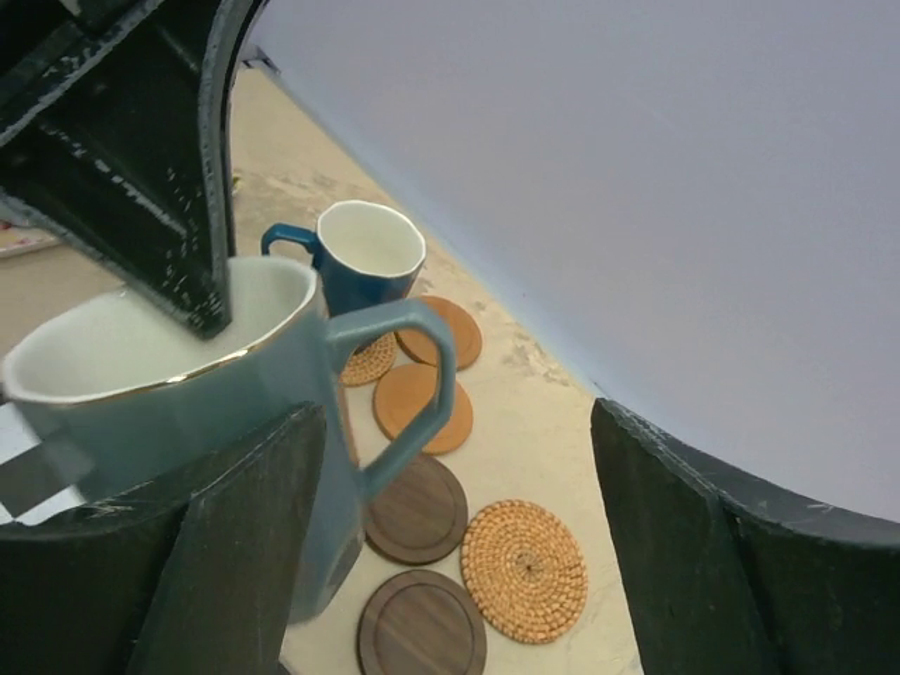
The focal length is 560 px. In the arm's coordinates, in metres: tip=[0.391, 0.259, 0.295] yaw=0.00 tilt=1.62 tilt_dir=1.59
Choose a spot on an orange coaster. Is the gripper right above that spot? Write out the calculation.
Orange coaster: pixel (404, 390)
Going straight down, the gripper lands at: (302, 658)
Gap right in the picture ≈ 0.046 m
Gap up in the picture ≈ 0.213 m
Picture right, in the arm's axes = (cos(yaw), sin(yaw)) = (cos(0.00), sin(0.00)) = (1.000, 0.000)
Picture up, in the arm's axes = (-sin(yaw), cos(yaw)) = (0.000, 1.000)
Move = gap right * picture right + gap up * picture up = 0.046 * (1.000, 0.000) + 0.213 * (0.000, 1.000) = (0.046, 0.213) m
Goal = tip + move = (0.391, 0.259) + (0.046, 0.213) = (0.437, 0.472) m
Distance to move = sqrt(0.046^2 + 0.213^2) = 0.218 m
Lined up (within 0.02 m)? 0.218 >= 0.02, so no
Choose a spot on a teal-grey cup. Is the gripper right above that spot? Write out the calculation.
Teal-grey cup: pixel (120, 393)
Going straight down, the gripper lands at: (302, 658)
Gap right in the picture ≈ -0.079 m
Gap up in the picture ≈ -0.014 m, ignoring height (the point only appears above the landing spot because of the viewpoint)
Picture right, in the arm's axes = (cos(yaw), sin(yaw)) = (cos(0.00), sin(0.00)) = (1.000, 0.000)
Picture up, in the arm's axes = (-sin(yaw), cos(yaw)) = (0.000, 1.000)
Move = gap right * picture right + gap up * picture up = -0.079 * (1.000, 0.000) + (-0.014) * (0.000, 1.000) = (-0.079, -0.014) m
Goal = tip + move = (0.391, 0.259) + (-0.079, -0.014) = (0.312, 0.245) m
Distance to move = sqrt((-0.079)^2 + (-0.014)^2) = 0.080 m
Lined up (within 0.02 m)? 0.080 >= 0.02, so no
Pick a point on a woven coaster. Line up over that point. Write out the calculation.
Woven coaster: pixel (523, 563)
Going straight down, the gripper lands at: (302, 658)
Gap right in the picture ≈ 0.155 m
Gap up in the picture ≈ 0.080 m
Picture right, in the arm's axes = (cos(yaw), sin(yaw)) = (cos(0.00), sin(0.00)) = (1.000, 0.000)
Picture up, in the arm's axes = (-sin(yaw), cos(yaw)) = (0.000, 1.000)
Move = gap right * picture right + gap up * picture up = 0.155 * (1.000, 0.000) + 0.080 * (0.000, 1.000) = (0.155, 0.080) m
Goal = tip + move = (0.391, 0.259) + (0.155, 0.080) = (0.546, 0.339) m
Distance to move = sqrt(0.155^2 + 0.080^2) = 0.174 m
Lined up already (within 0.02 m)? 0.174 >= 0.02, so no
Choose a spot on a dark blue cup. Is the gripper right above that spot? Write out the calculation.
Dark blue cup: pixel (367, 249)
Going straight down, the gripper lands at: (302, 658)
Gap right in the picture ≈ -0.016 m, ignoring height (the point only appears right of the landing spot because of the viewpoint)
Gap up in the picture ≈ 0.279 m
Picture right, in the arm's axes = (cos(yaw), sin(yaw)) = (cos(0.00), sin(0.00)) = (1.000, 0.000)
Picture up, in the arm's axes = (-sin(yaw), cos(yaw)) = (0.000, 1.000)
Move = gap right * picture right + gap up * picture up = -0.016 * (1.000, 0.000) + 0.279 * (0.000, 1.000) = (-0.016, 0.279) m
Goal = tip + move = (0.391, 0.259) + (-0.016, 0.279) = (0.375, 0.538) m
Distance to move = sqrt((-0.016)^2 + 0.279^2) = 0.279 m
Lined up (within 0.02 m)? 0.279 >= 0.02, so no
